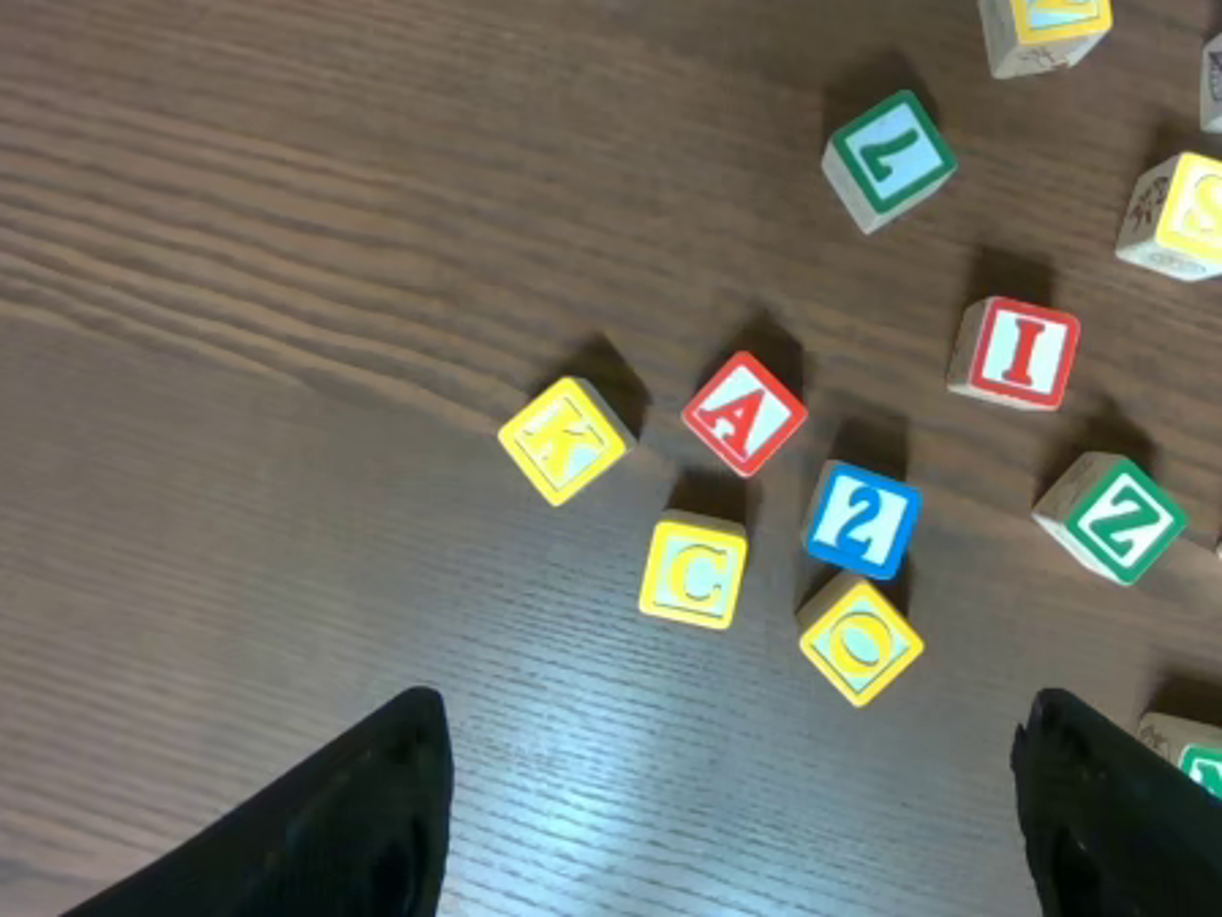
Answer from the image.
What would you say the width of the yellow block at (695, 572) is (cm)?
Around 2.9 centimeters across.

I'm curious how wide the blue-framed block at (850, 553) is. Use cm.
Close to 3.2 centimeters.

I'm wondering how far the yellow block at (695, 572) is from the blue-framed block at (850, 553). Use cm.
Roughly 4.9 centimeters in a straight line.

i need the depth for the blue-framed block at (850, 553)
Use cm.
Estimated at 27.6 centimeters.

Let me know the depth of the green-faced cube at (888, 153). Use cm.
27.3 centimeters.

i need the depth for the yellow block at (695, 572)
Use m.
0.277 meters, roughly.

